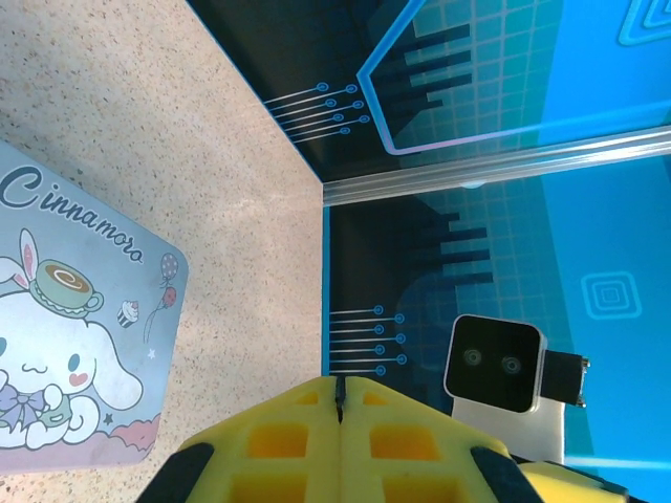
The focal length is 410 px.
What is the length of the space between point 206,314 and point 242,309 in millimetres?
72

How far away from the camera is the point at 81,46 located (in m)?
0.30

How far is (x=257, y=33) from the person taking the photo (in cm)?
51.2

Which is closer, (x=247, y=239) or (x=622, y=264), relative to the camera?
(x=247, y=239)

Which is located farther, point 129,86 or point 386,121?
point 386,121

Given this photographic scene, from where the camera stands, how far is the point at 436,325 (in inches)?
28.80

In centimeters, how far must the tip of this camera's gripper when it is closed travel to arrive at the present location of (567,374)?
14.0

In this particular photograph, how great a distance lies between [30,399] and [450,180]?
0.74 meters

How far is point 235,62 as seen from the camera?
0.55 meters

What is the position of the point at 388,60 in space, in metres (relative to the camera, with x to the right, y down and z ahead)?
(0.073, -0.262, 0.559)

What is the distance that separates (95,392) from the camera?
0.663ft

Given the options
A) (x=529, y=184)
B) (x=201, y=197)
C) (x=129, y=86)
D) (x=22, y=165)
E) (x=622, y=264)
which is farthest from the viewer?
(x=529, y=184)

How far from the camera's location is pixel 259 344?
511 millimetres

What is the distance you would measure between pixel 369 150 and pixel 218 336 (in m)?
0.47

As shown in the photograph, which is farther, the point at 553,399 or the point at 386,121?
the point at 386,121

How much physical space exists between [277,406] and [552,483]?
86 mm

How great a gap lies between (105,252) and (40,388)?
7.1 centimetres

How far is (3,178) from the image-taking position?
170 mm

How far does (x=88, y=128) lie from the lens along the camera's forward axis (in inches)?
11.97

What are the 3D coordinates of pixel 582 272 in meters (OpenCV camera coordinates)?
(0.415, 0.037, 0.680)

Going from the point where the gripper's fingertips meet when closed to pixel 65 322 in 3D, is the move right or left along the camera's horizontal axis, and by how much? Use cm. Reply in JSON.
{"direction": "left", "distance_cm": 12.8}

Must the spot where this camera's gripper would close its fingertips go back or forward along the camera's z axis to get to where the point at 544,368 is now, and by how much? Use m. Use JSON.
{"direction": "forward", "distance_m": 0.093}

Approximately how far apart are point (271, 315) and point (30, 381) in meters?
0.38

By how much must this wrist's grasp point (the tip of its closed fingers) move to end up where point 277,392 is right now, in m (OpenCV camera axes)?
(-0.078, 0.153, 0.446)

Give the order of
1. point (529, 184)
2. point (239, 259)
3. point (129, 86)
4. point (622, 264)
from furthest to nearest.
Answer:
1. point (529, 184)
2. point (622, 264)
3. point (239, 259)
4. point (129, 86)

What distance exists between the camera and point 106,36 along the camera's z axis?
0.33 m

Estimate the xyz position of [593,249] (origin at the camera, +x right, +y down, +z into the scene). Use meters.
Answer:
(0.438, -0.002, 0.685)
